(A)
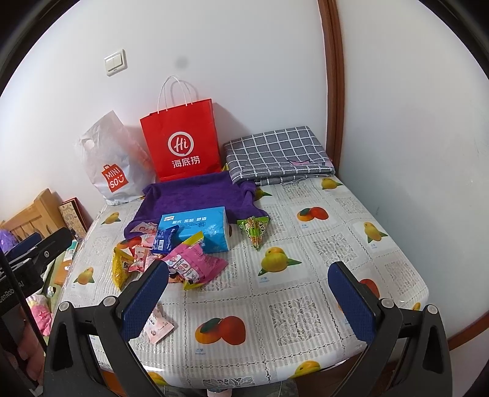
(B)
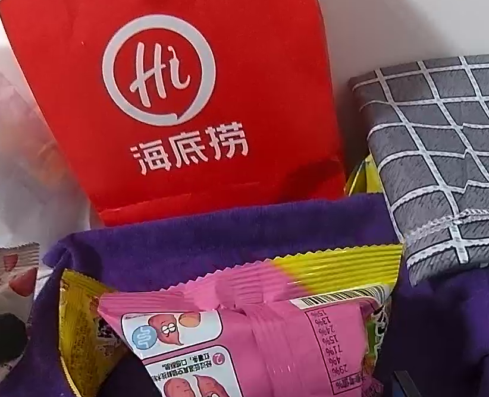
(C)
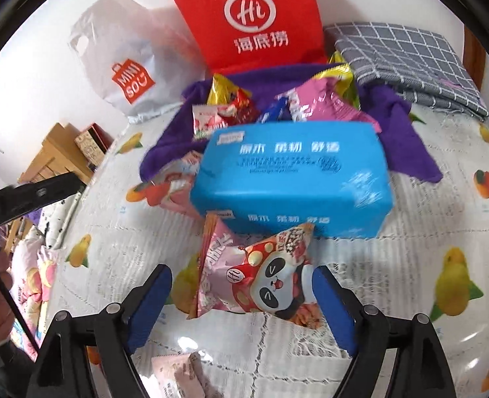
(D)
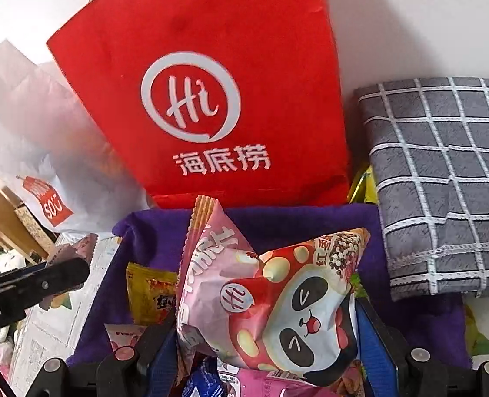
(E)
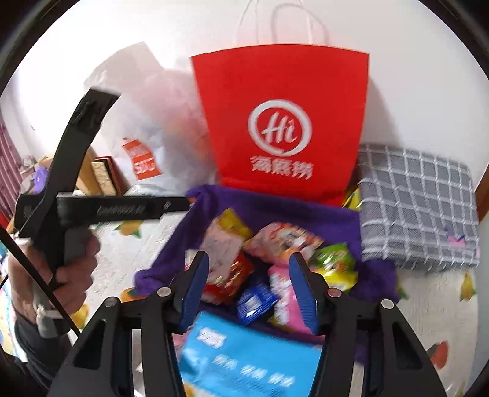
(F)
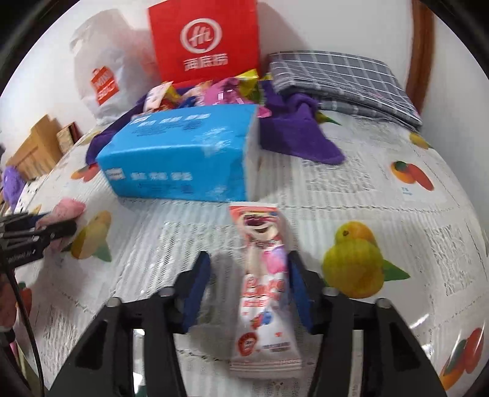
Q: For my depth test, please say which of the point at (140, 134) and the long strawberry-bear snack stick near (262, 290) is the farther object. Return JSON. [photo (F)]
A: {"estimate": "point at (140, 134)"}
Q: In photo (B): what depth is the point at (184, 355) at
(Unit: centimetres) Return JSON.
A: {"estimate_cm": 9.0}
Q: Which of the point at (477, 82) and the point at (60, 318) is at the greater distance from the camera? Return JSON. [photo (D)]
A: {"estimate": "point at (60, 318)"}
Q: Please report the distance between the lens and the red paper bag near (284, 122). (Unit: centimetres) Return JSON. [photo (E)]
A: {"estimate_cm": 22.6}
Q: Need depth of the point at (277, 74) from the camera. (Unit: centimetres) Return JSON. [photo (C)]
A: {"estimate_cm": 31.8}
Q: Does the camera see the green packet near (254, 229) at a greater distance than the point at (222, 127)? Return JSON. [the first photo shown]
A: {"estimate": false}
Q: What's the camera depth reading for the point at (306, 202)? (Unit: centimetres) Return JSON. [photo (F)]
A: {"estimate_cm": 15.7}
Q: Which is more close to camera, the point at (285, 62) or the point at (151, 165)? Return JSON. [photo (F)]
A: {"estimate": "point at (151, 165)"}
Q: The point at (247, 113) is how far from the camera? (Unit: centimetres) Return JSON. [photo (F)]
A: {"estimate_cm": 15.3}
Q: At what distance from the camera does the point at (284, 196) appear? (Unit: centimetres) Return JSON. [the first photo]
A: {"estimate_cm": 53.9}
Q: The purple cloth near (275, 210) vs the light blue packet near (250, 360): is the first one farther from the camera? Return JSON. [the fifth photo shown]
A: {"estimate": true}
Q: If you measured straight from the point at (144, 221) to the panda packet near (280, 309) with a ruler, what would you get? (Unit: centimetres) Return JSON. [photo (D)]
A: {"estimate_cm": 26.8}
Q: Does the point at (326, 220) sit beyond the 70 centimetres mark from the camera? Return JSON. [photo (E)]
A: {"estimate": false}
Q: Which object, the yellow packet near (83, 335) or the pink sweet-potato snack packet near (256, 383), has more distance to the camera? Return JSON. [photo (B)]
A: {"estimate": "yellow packet"}
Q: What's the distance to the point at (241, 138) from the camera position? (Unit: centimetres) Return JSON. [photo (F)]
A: {"estimate_cm": 12.7}
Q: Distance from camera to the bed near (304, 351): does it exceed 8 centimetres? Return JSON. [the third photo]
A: {"estimate": true}
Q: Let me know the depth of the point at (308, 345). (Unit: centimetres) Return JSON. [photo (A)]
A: {"estimate_cm": 22.3}
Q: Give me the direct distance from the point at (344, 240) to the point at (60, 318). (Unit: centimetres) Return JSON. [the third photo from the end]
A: {"estimate_cm": 39.5}
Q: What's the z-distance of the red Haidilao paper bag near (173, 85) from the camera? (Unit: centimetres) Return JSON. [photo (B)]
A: {"estimate_cm": 24.9}
